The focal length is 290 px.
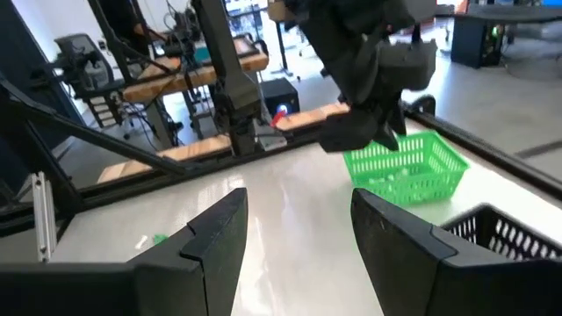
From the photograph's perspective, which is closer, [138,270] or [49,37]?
[138,270]

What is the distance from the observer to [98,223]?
0.518 meters

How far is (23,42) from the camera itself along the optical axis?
2.817 meters

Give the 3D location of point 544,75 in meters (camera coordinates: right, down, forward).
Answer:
(2.368, -0.713, 2.521)

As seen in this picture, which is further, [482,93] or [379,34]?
[482,93]

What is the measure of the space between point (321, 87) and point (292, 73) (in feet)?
2.367

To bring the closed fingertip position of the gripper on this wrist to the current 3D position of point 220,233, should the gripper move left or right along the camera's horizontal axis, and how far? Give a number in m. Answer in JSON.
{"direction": "left", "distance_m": 0.025}

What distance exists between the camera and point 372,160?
1.546 feet

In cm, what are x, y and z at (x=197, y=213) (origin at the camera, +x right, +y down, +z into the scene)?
(-14.1, 10.0, 48.6)

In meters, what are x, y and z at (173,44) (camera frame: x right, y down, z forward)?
(-0.566, -0.590, 1.513)

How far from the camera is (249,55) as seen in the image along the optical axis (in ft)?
5.311

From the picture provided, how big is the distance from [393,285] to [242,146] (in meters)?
0.520

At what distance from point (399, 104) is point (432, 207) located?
0.150 meters

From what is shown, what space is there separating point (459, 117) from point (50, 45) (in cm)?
419.4

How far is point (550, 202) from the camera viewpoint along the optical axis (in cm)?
36.1

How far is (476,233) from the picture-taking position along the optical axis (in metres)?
0.311

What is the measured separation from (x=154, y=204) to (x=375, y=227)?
522mm

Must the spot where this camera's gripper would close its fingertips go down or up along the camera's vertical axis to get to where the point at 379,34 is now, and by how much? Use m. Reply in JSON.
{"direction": "up", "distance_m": 0.134}

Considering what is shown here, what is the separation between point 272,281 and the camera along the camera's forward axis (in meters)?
0.344

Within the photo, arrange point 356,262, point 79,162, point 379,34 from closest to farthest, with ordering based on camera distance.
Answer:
point 379,34, point 356,262, point 79,162

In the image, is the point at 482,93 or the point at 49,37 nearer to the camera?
the point at 482,93

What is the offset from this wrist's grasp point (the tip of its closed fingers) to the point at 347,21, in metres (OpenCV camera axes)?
(0.053, -0.145, 0.160)

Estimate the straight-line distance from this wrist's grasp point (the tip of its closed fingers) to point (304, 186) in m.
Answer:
0.387

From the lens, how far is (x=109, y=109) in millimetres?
1583

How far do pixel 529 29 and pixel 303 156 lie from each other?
3888mm

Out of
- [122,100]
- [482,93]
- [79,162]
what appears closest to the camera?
[122,100]

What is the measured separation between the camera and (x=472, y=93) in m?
2.507
